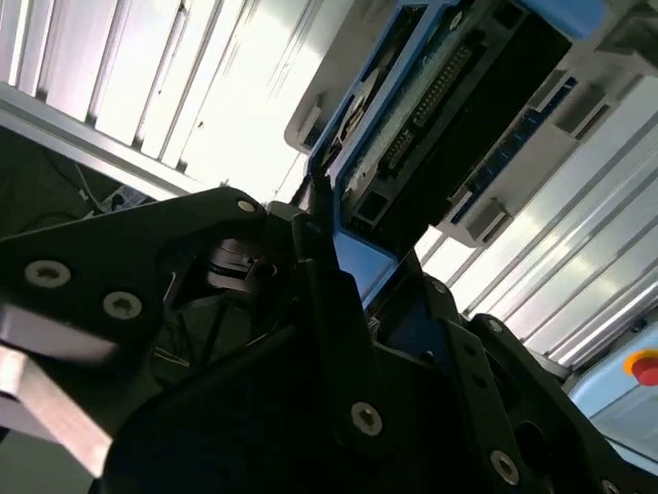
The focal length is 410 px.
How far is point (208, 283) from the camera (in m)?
0.103
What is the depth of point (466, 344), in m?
0.095
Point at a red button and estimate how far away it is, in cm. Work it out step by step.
Pixel: (645, 369)
Opposite edges: (644, 357), (644, 385)
Apparent span = 385 − 357 = 28 px
Physical span ≈ 2.7 cm
Distance = focal length × physical span / apparent span = 410 × 2.7 / 28 = 39.5 cm
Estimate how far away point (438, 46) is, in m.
0.107
